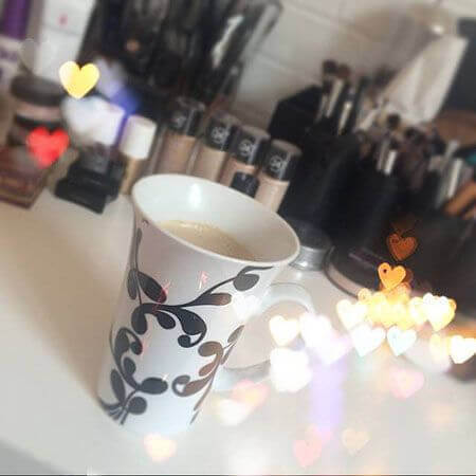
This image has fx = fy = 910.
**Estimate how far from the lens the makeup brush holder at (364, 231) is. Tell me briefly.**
0.761 m.

